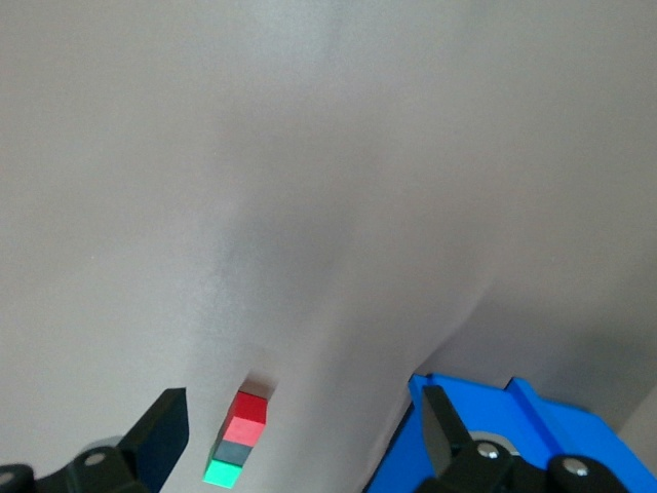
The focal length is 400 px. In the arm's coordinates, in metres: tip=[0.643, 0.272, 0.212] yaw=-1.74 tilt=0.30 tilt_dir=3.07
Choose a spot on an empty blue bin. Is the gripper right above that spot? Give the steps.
Empty blue bin: at (535, 406)
Spot straight below the gripper: (308, 218)
Error right in the picture: about 0.231 m
Error up in the picture: about -0.199 m
Picture right, in the arm's axes = (cos(yaw), sin(yaw)) = (cos(-1.74), sin(-1.74)) = (-0.168, -0.986)
Picture up, in the arm's axes = (-sin(yaw), cos(yaw)) = (0.986, -0.168)
Move = error right * picture right + error up * picture up = 0.231 * (-0.168, -0.986) + (-0.199) * (0.986, -0.168) = (-0.235, -0.194) m
Target = tip + move = (0.643, 0.272) + (-0.235, -0.194) = (0.408, 0.078) m
Distance to move = sqrt((-0.235)^2 + (-0.194)^2) = 0.305 m
Lined up (within 0.02 m)? 0.305 >= 0.02, so no
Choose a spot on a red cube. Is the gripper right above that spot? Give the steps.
Red cube: at (248, 417)
Spot straight below the gripper: (308, 218)
Error right in the picture: about -0.068 m
Error up in the picture: about -0.202 m
Picture right, in the arm's axes = (cos(yaw), sin(yaw)) = (cos(-1.74), sin(-1.74)) = (-0.168, -0.986)
Picture up, in the arm's axes = (-sin(yaw), cos(yaw)) = (0.986, -0.168)
Move = error right * picture right + error up * picture up = -0.068 * (-0.168, -0.986) + (-0.202) * (0.986, -0.168) = (-0.188, 0.101) m
Target = tip + move = (0.643, 0.272) + (-0.188, 0.101) = (0.455, 0.373) m
Distance to move = sqrt((-0.188)^2 + 0.101^2) = 0.213 m
Lined up (within 0.02 m)? 0.213 >= 0.02, so no
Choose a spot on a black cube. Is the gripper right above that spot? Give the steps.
Black cube: at (231, 452)
Spot straight below the gripper: (308, 218)
Error right in the picture: about -0.090 m
Error up in the picture: about -0.248 m
Picture right, in the arm's axes = (cos(yaw), sin(yaw)) = (cos(-1.74), sin(-1.74)) = (-0.168, -0.986)
Picture up, in the arm's axes = (-sin(yaw), cos(yaw)) = (0.986, -0.168)
Move = error right * picture right + error up * picture up = -0.090 * (-0.168, -0.986) + (-0.248) * (0.986, -0.168) = (-0.229, 0.130) m
Target = tip + move = (0.643, 0.272) + (-0.229, 0.130) = (0.414, 0.402) m
Distance to move = sqrt((-0.229)^2 + 0.130^2) = 0.263 m
Lined up (within 0.02 m)? 0.263 >= 0.02, so no
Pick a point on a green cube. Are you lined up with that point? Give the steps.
Green cube: at (223, 473)
Spot straight below the gripper: (308, 218)
Error right in the picture: about -0.102 m
Error up in the picture: about -0.278 m
Picture right, in the arm's axes = (cos(yaw), sin(yaw)) = (cos(-1.74), sin(-1.74)) = (-0.168, -0.986)
Picture up, in the arm's axes = (-sin(yaw), cos(yaw)) = (0.986, -0.168)
Move = error right * picture right + error up * picture up = -0.102 * (-0.168, -0.986) + (-0.278) * (0.986, -0.168) = (-0.257, 0.147) m
Target = tip + move = (0.643, 0.272) + (-0.257, 0.147) = (0.386, 0.419) m
Distance to move = sqrt((-0.257)^2 + 0.147^2) = 0.296 m
Lined up (within 0.02 m)? 0.296 >= 0.02, so no
